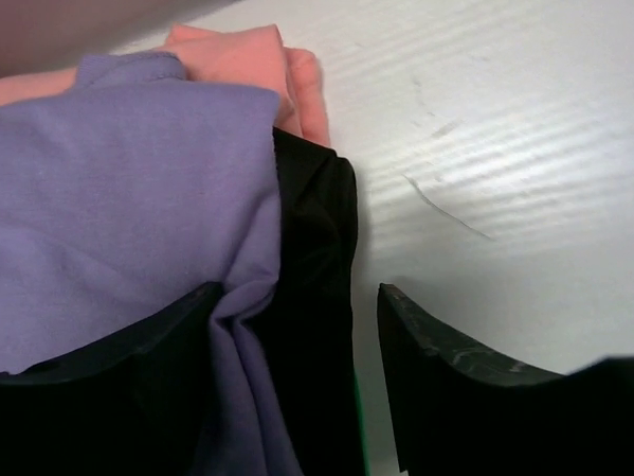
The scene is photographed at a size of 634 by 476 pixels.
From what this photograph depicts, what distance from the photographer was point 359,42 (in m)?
0.174

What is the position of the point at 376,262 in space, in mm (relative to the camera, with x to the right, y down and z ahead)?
(25, 10, 175)

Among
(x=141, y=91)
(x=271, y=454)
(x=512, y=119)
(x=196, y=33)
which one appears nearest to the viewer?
(x=271, y=454)

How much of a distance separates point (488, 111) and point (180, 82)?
0.115 m

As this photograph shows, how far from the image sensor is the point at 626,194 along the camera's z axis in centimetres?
15.0

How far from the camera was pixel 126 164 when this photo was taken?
13.6 cm

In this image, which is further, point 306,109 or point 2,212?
point 306,109

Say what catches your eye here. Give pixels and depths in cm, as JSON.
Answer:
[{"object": "salmon-pink shirt", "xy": [248, 56], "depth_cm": 15.1}, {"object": "black shirt", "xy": [315, 263], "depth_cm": 13.3}, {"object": "lavender-purple shirt", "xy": [121, 190], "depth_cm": 13.5}]

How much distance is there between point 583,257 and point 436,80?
0.288 feet

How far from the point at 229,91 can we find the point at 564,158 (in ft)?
0.407

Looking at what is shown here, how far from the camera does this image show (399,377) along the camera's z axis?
0.349 ft

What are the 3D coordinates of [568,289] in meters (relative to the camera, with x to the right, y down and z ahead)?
(0.095, 0.020, 0.156)

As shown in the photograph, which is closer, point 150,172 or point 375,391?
point 150,172

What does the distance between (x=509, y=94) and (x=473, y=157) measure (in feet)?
0.087

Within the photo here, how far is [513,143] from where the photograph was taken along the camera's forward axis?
15.9 cm

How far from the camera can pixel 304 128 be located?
0.174 metres

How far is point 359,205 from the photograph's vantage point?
0.176m

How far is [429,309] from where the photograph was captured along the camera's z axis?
17.0cm
